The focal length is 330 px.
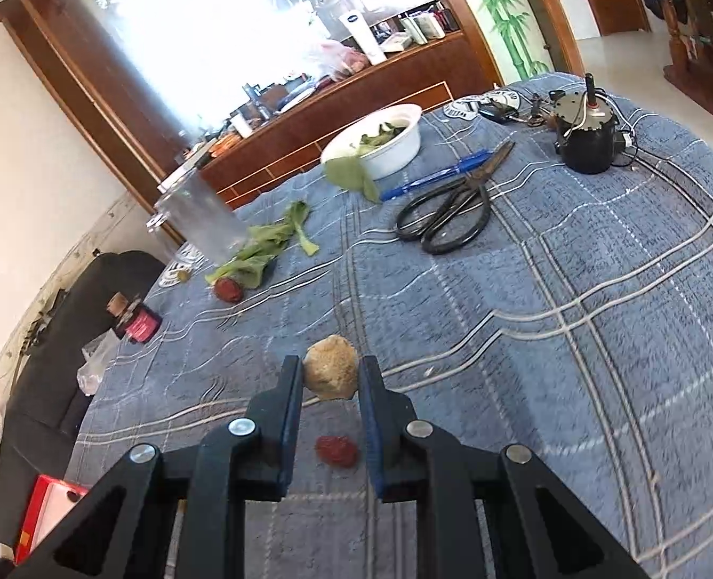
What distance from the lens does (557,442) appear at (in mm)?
127

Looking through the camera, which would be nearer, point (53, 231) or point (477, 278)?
point (477, 278)

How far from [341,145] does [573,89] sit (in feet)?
1.163

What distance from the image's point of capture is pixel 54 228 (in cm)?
101.9

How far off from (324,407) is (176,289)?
0.449 metres

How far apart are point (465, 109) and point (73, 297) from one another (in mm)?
1454

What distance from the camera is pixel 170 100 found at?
43.01 inches

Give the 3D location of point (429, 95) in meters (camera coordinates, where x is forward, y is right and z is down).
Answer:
(0.724, 0.196, -0.494)

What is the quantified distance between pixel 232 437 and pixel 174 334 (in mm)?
411

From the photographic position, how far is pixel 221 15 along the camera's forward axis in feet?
2.430

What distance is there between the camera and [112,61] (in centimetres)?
86.8

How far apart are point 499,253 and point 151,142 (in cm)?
140.0

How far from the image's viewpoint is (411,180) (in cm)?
35.7

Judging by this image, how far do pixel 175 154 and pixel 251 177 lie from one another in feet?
1.652

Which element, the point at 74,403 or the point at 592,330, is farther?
the point at 74,403

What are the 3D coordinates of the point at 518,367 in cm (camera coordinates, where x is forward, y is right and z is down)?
(16.3, 9.1, 4.3)

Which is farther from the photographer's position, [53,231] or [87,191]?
[87,191]

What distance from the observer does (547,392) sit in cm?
14.7

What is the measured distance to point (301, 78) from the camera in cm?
89.5

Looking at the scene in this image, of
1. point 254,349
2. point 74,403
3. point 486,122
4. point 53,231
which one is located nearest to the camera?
point 254,349

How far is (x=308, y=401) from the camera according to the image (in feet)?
0.729

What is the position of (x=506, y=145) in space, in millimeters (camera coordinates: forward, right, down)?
(309, 167, -155)

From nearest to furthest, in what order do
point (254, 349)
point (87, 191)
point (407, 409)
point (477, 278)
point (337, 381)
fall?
point (407, 409) → point (337, 381) → point (477, 278) → point (254, 349) → point (87, 191)
